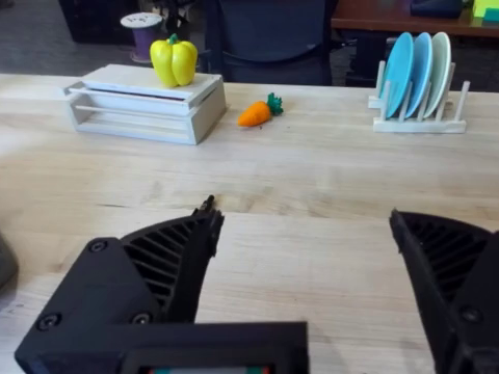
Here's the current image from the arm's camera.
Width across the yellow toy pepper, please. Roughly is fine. 2 inches
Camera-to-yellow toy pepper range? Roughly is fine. 19 inches
